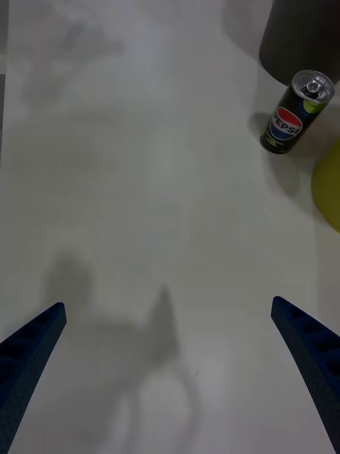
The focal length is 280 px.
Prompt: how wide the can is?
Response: 4.8 cm

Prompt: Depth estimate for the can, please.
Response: 32.8 cm

